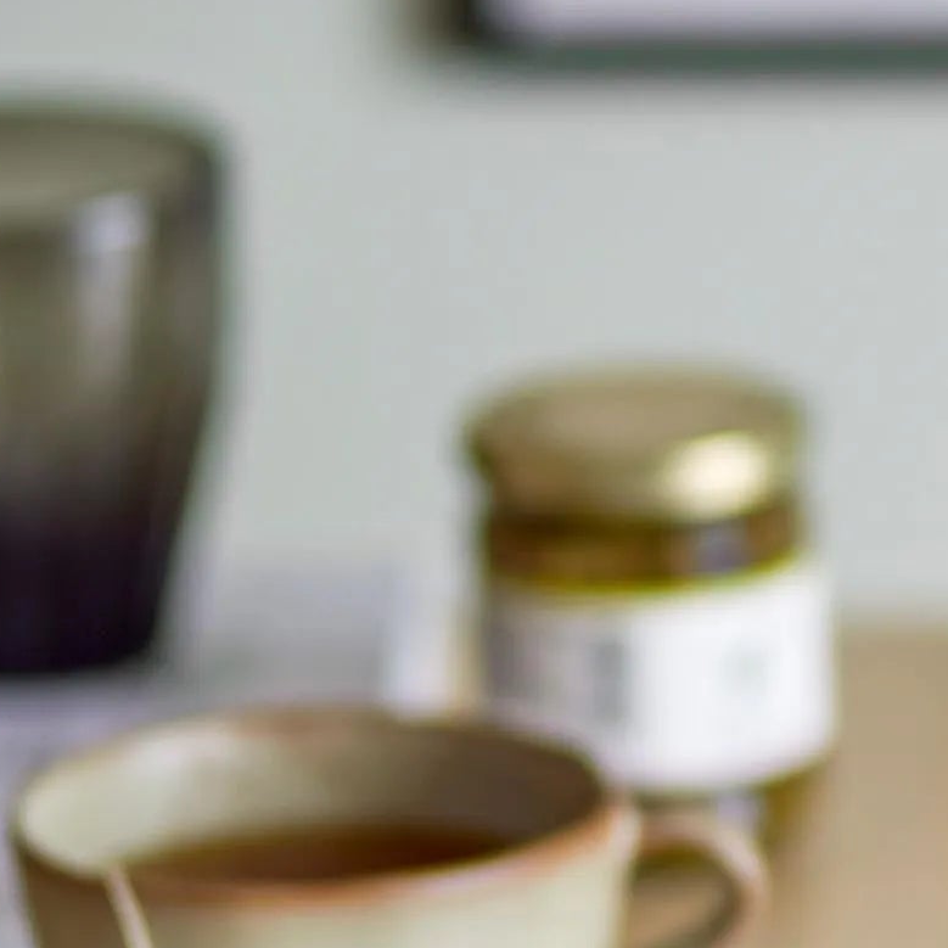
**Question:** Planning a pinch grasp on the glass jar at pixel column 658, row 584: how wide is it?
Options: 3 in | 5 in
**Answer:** 3 in

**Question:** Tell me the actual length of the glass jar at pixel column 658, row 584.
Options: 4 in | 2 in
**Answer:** 4 in

